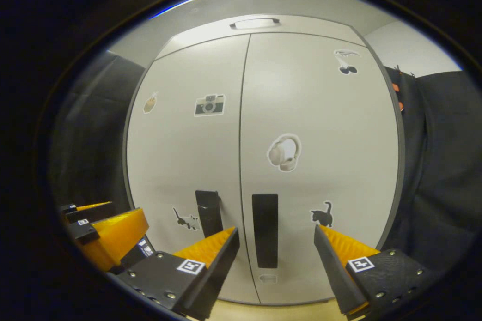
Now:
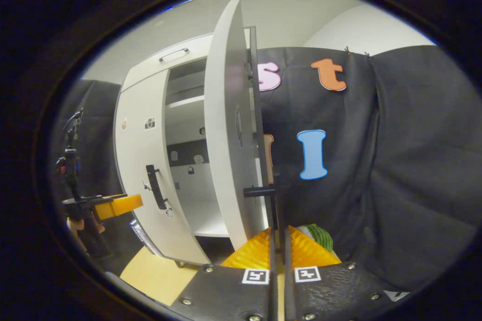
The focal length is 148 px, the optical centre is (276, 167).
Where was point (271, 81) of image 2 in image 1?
hidden
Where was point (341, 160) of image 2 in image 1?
hidden
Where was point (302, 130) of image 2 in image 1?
hidden
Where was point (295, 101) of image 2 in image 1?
hidden
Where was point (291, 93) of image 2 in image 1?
hidden
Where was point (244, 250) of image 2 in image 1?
moved
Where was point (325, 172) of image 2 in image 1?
hidden
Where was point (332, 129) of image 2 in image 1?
hidden
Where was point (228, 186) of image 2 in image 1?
moved
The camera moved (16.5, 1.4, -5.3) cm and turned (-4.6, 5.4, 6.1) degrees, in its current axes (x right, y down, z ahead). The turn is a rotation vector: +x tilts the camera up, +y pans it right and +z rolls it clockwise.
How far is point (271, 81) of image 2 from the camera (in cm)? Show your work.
Match in image 1: hidden, so can't triangulate
Depth by eye ≈ 53.2 cm
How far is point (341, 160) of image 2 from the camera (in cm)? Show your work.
Match in image 1: hidden, so can't triangulate
Depth by eye ≈ 54.0 cm
